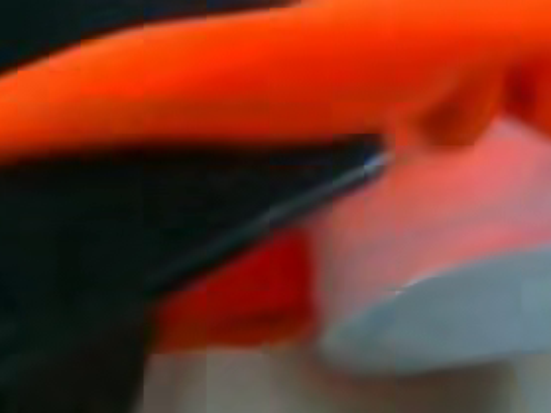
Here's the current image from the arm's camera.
Prompt: Tell me the distance from the viewpoint to the white tube near 506,264. (in inches) Just the number.
Response: 2.8

Prompt: Estimate how far from the lens the surface at 516,284 is. (in inches) Just the number.
Response: 2.9

Prompt: Report the point-to-point distance between the surface at 532,301 and the white tube near 506,264. (in inches) Just the number.
Response: 0.3

Prompt: Depth reading at the surface at 408,252 (inches)? Just the number.
Response: 2.8

Prompt: Could you tell me how far apart the surface at 408,252 and the surface at 309,144 really are (inches)? Just the number.
Response: 0.6

Prompt: What's the camera depth reading for the surface at 309,144 (inches)? Just the number.
Response: 2.6

Prompt: What's the z-distance of the surface at 416,366 from the camera (inches)? Just the number.
Response: 3.3

Prompt: Can you measure the surface at 445,278 to the surface at 516,284 (inches)? Just the number.
Response: 0.3

